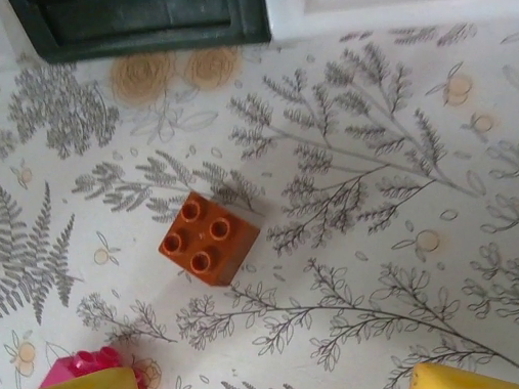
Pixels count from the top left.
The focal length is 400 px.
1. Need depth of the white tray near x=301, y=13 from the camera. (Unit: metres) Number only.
0.157
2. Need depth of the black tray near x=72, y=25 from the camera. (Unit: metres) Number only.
0.184
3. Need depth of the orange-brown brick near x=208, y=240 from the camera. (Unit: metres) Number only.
0.172
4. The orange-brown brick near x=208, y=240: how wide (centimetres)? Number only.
3.5
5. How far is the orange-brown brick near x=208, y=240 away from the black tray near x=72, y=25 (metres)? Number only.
0.120
